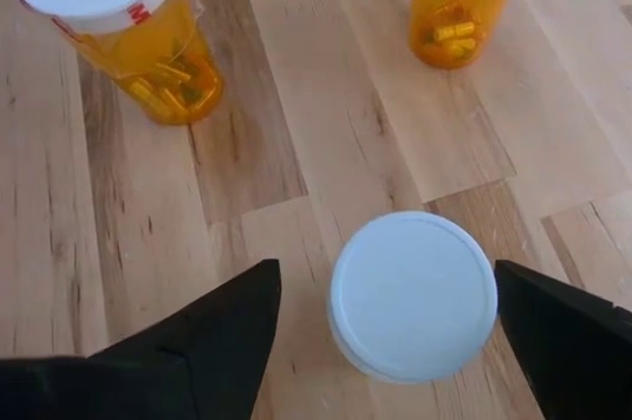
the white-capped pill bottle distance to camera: 7.9 centimeters
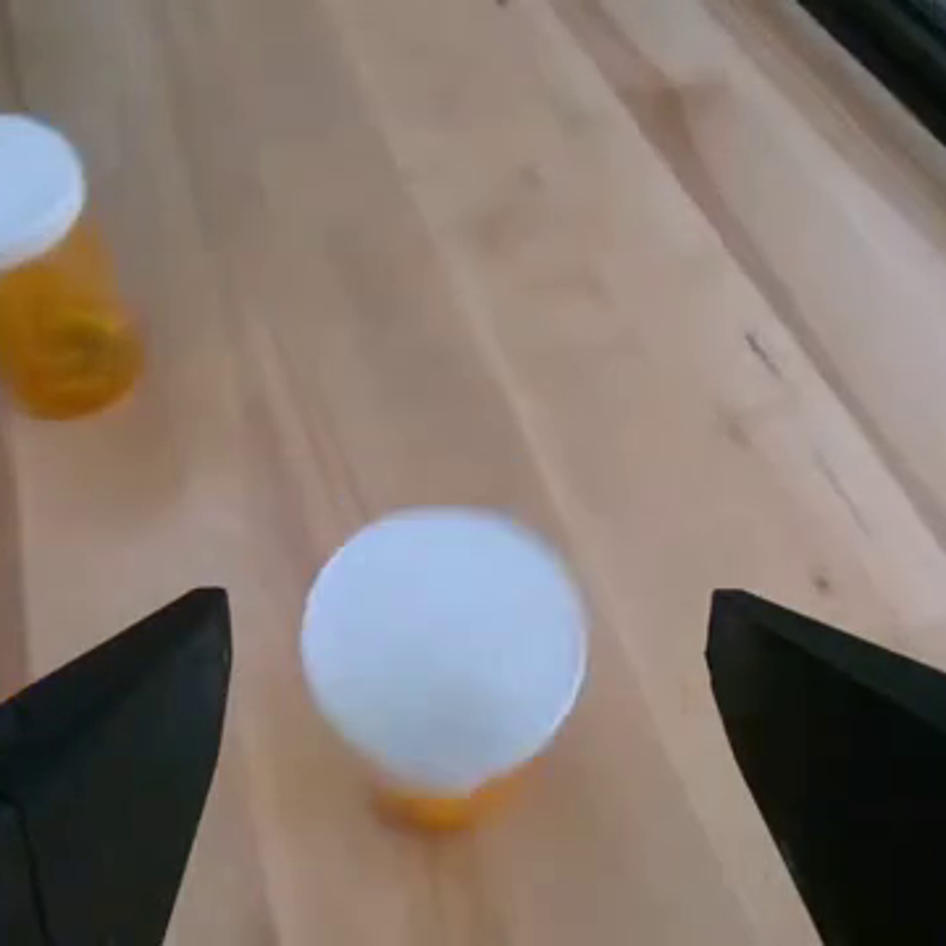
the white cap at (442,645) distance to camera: 13.2 centimeters
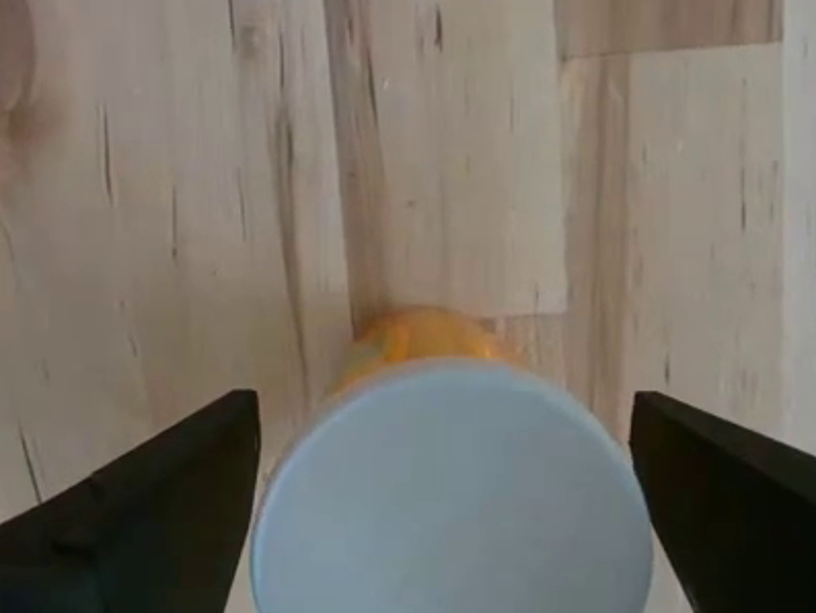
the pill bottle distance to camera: 7.1 centimeters
